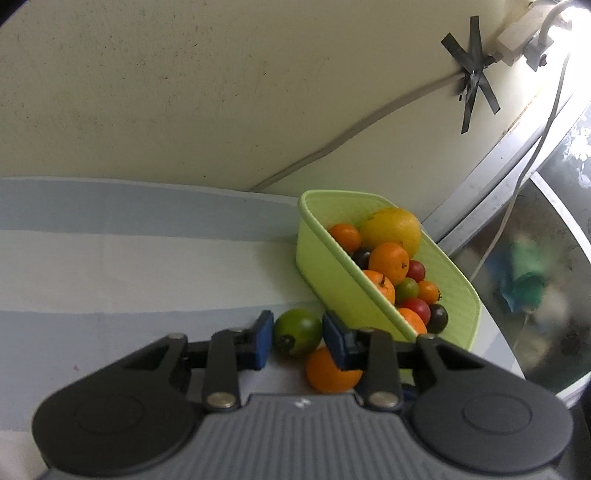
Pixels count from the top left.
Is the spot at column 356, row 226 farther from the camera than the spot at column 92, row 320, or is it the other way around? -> spot at column 356, row 226
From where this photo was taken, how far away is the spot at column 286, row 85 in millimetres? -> 189
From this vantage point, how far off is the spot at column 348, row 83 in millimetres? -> 209
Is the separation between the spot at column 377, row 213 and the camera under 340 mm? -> Yes
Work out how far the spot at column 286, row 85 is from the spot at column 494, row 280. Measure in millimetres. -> 557
